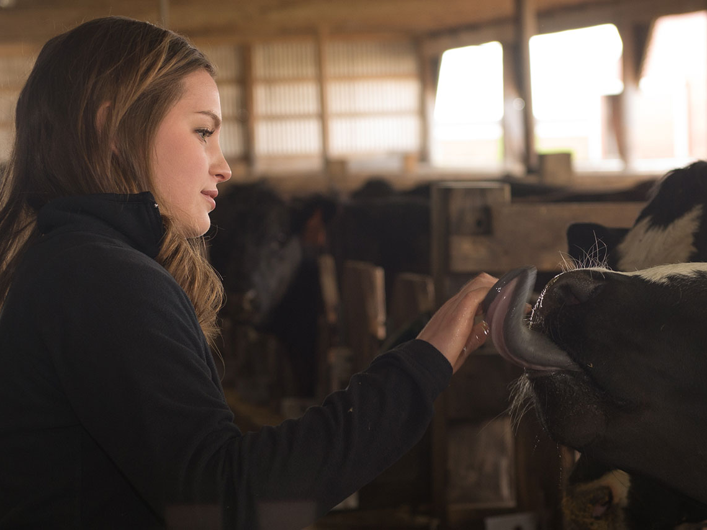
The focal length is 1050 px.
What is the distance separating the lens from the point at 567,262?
1825 mm

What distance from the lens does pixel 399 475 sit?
3367 millimetres

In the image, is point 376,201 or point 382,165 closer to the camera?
point 376,201

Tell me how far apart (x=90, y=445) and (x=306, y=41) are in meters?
16.3

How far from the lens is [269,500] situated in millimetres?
1165

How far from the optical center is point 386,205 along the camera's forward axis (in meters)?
4.79

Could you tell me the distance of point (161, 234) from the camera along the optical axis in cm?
139

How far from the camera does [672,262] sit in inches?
79.0

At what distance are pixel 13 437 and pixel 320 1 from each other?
13.3 meters

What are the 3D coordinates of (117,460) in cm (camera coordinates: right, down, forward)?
(-27, 22, 120)

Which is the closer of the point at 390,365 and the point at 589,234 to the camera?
the point at 390,365

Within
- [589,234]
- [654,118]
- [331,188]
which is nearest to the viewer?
[589,234]

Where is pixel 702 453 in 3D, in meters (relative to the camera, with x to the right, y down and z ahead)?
(0.43, 0.23, 1.28)

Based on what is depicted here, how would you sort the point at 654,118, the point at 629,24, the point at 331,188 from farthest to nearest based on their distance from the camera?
the point at 654,118
the point at 629,24
the point at 331,188

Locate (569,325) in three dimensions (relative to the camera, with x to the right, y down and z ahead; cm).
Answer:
(26, 7, 127)

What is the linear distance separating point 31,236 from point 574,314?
73 centimetres

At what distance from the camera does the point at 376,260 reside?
478cm

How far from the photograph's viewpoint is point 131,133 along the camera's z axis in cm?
136

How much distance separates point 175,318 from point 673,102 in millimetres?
24178

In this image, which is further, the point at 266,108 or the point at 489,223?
the point at 266,108

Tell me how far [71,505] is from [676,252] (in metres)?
1.28

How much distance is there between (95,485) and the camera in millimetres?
1272

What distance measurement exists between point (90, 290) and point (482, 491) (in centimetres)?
237
